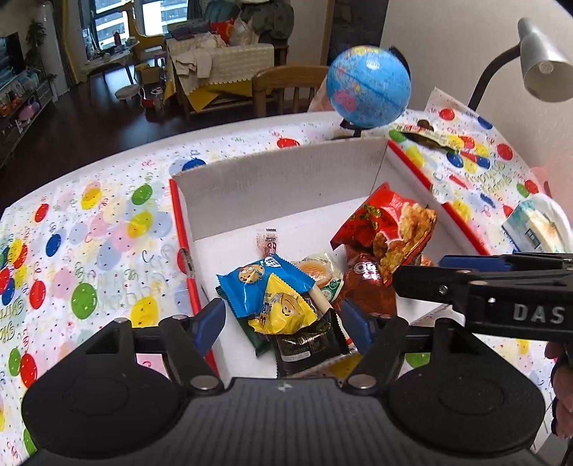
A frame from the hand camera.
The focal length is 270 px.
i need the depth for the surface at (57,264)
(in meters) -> 0.294 meters
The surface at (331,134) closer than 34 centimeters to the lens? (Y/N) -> N
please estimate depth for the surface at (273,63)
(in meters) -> 1.614 meters
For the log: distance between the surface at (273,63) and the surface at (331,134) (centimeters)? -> 152.1 centimeters
